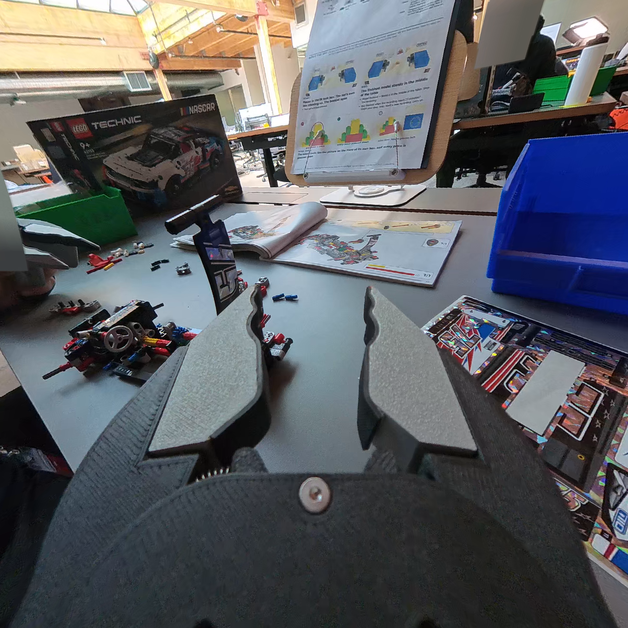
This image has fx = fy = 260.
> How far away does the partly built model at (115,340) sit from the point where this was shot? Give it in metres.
Around 0.233 m.
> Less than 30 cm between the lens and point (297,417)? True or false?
True.
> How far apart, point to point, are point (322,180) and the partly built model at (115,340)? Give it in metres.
Around 0.481 m.
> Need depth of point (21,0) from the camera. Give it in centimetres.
Around 445.1 cm.
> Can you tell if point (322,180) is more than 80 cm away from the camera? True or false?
False.
